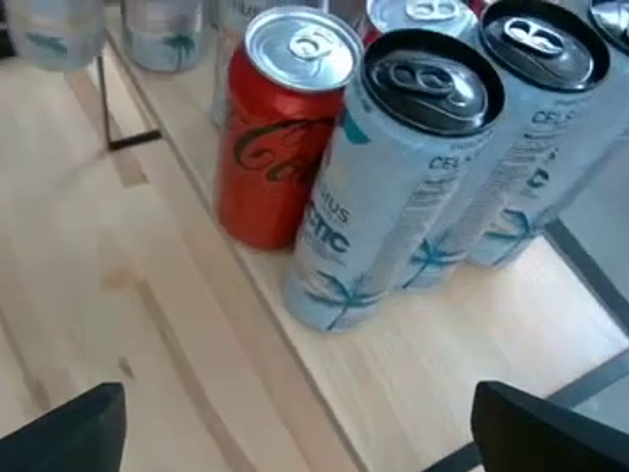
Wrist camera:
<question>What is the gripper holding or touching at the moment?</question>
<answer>Nothing</answer>
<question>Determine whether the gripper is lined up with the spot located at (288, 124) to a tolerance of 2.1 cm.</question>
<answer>No.</answer>
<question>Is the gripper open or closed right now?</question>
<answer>The gripper is open, with its two fingers spread wide apart.</answer>
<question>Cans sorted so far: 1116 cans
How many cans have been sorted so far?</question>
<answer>1116 cans</answer>
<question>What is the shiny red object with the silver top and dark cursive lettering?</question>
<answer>It is a red Coca-Cola can.</answer>
